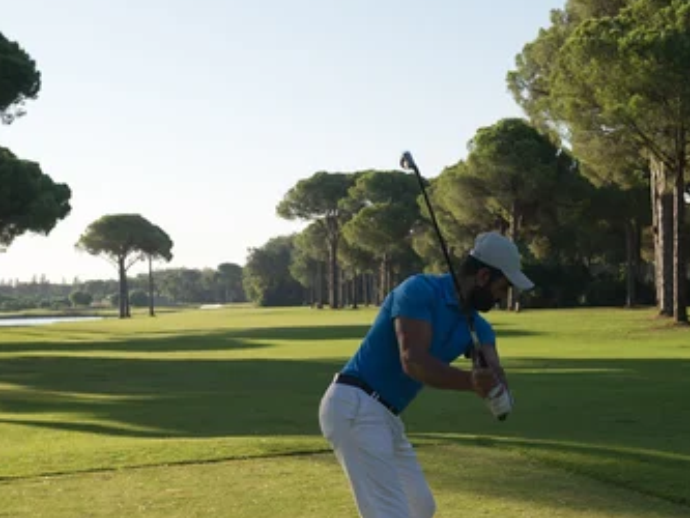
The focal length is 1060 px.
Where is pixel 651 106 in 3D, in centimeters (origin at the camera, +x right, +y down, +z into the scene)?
(1178, -585, 4038)

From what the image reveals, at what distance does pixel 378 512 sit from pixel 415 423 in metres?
10.3

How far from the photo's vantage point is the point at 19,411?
19.8 m

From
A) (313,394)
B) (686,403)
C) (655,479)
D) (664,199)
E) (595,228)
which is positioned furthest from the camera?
(595,228)

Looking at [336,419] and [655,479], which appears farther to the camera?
[655,479]

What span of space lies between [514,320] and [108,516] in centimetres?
5288

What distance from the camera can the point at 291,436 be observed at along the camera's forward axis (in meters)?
14.1

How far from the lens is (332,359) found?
31.8 m

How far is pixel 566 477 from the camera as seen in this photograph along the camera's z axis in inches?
399

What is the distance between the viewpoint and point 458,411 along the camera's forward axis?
17.2 meters

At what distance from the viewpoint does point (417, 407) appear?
18.0m

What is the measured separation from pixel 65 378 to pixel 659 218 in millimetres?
30915

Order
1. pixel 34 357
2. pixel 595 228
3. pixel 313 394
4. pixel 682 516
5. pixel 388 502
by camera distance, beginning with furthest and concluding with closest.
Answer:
pixel 595 228, pixel 34 357, pixel 313 394, pixel 682 516, pixel 388 502

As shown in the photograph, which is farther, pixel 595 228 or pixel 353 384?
pixel 595 228

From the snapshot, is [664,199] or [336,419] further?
[664,199]

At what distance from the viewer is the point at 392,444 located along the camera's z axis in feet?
17.9

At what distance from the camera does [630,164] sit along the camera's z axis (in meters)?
46.8

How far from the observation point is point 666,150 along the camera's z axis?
43.0 meters

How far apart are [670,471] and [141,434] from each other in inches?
312

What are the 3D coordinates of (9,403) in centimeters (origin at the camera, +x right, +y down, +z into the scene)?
(-677, 292, 2169)

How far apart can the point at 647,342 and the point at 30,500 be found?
1111 inches

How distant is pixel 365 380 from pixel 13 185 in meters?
69.3

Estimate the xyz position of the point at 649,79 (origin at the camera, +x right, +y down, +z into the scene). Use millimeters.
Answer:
(11482, -6755, 39673)
